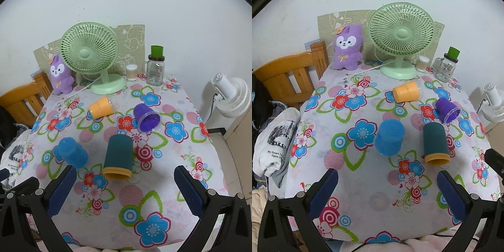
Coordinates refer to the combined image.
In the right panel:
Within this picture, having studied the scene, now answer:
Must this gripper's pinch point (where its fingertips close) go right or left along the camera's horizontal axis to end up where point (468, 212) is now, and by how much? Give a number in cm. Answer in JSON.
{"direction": "right", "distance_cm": 4.9}

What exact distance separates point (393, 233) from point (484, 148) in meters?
0.432

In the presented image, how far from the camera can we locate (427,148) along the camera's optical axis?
26.9 centimetres

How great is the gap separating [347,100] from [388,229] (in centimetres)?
39.8

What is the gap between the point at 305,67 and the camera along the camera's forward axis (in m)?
0.527

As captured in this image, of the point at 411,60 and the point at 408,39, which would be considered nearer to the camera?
the point at 408,39

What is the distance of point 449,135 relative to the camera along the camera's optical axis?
33.6 cm

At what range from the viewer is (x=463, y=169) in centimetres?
27.2

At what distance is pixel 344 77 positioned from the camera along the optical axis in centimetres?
47.2

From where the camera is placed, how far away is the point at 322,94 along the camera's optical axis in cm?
41.3

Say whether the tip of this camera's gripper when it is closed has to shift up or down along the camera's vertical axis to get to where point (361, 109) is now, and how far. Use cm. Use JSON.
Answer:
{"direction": "up", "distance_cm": 9.9}

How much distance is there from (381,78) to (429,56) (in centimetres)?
33.1

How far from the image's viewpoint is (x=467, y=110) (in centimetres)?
41.4

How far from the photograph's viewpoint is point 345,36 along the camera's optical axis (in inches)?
15.64

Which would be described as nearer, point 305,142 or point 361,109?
point 305,142

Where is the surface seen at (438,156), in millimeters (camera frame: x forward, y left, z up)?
(238, -138, -69)

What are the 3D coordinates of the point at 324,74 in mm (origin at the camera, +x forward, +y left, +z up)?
(489, 254, 246)

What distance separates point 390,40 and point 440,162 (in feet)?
1.306

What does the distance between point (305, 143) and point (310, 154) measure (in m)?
0.039

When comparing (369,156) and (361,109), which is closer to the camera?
(369,156)

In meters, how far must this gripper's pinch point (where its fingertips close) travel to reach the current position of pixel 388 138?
0.110

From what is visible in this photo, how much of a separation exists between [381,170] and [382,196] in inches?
2.51

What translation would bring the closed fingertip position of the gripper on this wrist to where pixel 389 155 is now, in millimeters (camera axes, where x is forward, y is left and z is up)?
(159, -20, -27)

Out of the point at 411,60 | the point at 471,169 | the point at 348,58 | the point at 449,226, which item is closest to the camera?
the point at 449,226

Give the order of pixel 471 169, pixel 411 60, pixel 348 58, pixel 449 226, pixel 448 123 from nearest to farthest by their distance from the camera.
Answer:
1. pixel 449 226
2. pixel 471 169
3. pixel 448 123
4. pixel 348 58
5. pixel 411 60

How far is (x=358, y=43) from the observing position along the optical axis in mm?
424

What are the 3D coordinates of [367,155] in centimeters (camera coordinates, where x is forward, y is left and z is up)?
(29.3, 2.7, -7.4)
